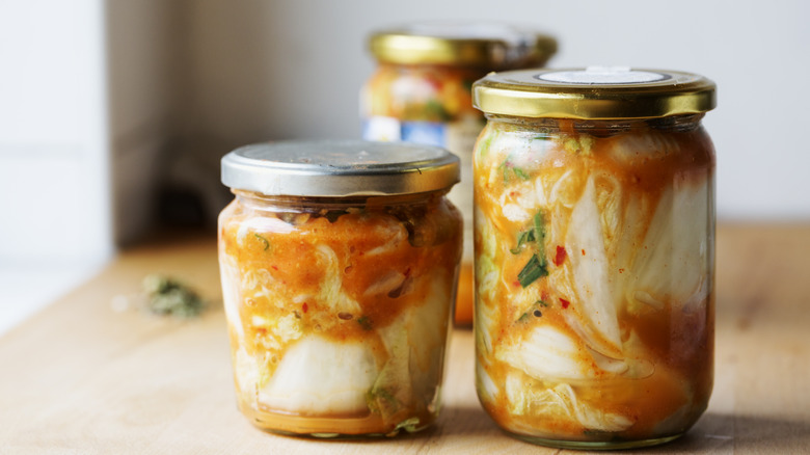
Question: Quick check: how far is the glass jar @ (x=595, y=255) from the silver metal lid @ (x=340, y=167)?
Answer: It's about 9.5 cm.

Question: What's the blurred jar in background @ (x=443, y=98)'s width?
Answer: Probably around 8.3 cm.

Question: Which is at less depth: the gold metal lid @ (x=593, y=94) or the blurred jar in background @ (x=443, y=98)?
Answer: The closer one is the gold metal lid.

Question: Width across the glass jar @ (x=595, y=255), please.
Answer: It measures about 8.4 cm.

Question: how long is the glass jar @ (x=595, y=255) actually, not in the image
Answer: Roughly 13.4 cm.

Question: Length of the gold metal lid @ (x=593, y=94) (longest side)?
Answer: Around 8.4 cm long.

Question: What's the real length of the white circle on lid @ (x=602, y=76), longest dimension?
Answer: I'd guess 4.9 cm.

